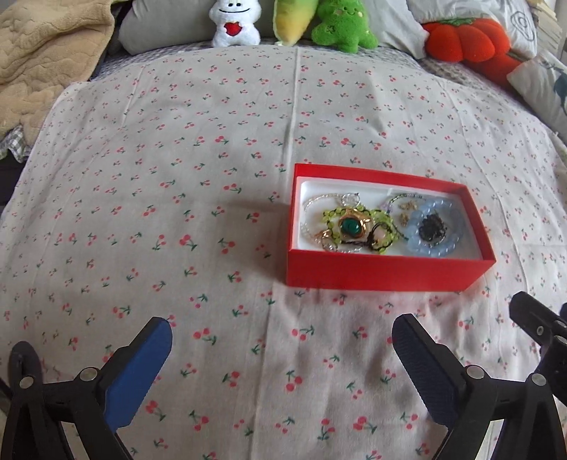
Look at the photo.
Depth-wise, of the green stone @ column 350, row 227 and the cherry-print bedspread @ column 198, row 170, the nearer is the green stone.
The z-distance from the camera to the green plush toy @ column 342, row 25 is 448 millimetres.
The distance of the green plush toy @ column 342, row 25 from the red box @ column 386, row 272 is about 588 millimetres.
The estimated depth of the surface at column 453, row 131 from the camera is 354 millimetres.
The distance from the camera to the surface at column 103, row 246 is 231 millimetres.
